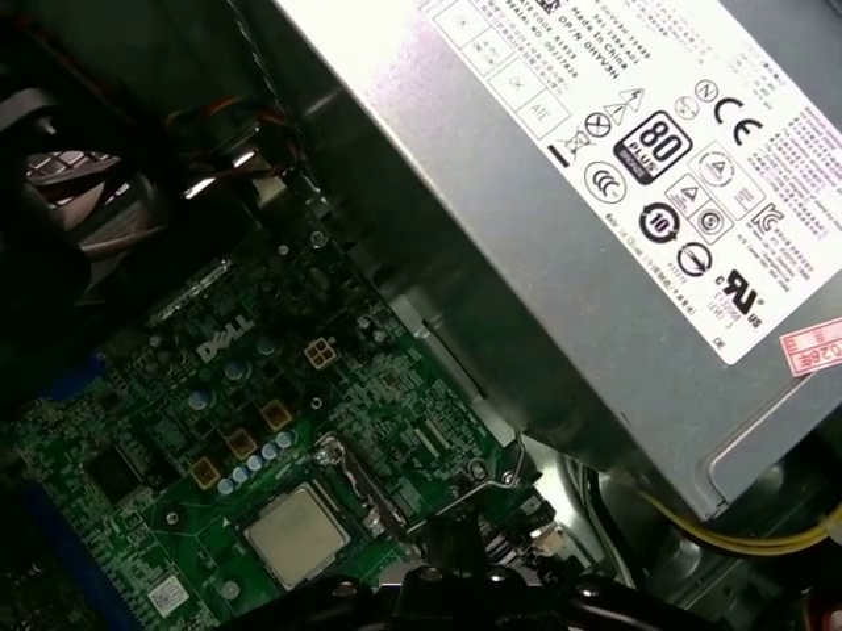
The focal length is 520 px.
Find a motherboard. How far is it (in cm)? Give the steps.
Position in the image: (265, 437)
Opposite edges: (86, 547), (423, 353)
Size in pixels = sqrt((423 - 86)**2 + (547 - 353)**2) = 389 px
True size ~ 16.0 cm
Distance = focal length * true size / size in pixels = 520 * 16.0 / 389 = 21.4 cm
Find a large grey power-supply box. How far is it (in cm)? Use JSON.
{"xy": [595, 184], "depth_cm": 8.6}
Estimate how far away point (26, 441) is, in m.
0.215
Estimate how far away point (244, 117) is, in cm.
18.3
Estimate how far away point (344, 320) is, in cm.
22.4
